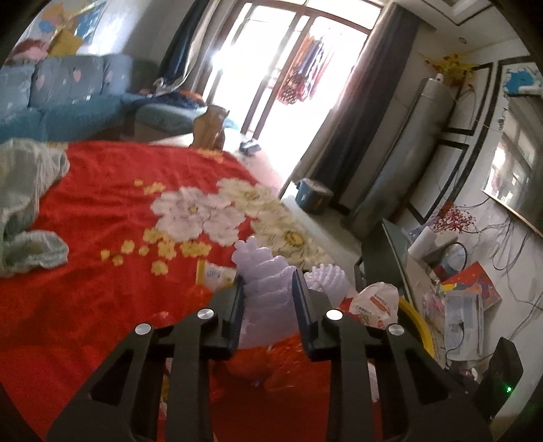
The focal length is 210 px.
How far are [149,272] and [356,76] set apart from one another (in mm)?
2215

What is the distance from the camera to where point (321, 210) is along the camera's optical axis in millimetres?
1975

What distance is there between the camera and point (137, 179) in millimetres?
345

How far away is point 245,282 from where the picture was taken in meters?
0.112

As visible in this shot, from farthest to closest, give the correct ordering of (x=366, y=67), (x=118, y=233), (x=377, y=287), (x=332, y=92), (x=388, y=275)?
(x=332, y=92), (x=366, y=67), (x=388, y=275), (x=377, y=287), (x=118, y=233)

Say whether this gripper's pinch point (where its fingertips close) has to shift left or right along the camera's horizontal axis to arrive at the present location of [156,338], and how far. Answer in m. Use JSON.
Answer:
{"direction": "left", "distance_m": 0.043}

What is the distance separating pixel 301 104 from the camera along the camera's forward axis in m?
2.585

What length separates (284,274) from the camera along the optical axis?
0.383 feet

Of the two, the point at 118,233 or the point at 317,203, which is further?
the point at 317,203

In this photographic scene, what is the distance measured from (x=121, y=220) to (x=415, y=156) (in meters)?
2.067

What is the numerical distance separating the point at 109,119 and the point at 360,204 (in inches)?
98.42

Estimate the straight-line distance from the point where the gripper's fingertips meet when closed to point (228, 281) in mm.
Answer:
95

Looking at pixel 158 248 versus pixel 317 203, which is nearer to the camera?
pixel 158 248

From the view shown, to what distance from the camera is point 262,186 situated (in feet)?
1.735

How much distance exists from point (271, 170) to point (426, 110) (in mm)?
1549

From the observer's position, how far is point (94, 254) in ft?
0.612

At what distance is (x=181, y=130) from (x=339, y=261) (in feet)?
5.290

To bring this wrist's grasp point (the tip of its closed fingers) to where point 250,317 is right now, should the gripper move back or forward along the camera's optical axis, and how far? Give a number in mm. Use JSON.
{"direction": "back", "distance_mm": 23}

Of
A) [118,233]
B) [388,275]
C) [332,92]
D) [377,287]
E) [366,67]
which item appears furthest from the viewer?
[332,92]

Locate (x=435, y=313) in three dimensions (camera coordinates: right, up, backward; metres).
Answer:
(0.663, -0.363, -0.580)

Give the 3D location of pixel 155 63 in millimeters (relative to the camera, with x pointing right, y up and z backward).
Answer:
(-1580, 2198, -1903)

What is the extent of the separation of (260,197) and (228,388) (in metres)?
0.392

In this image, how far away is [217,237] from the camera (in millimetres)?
315

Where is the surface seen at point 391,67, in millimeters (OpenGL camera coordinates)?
(1210, 1545, -1365)

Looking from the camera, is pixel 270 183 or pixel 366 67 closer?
pixel 270 183

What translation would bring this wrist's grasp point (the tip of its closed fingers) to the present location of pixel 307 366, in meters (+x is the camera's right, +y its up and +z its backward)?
(0.030, -0.076, -0.002)

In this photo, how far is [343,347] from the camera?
0.059 meters
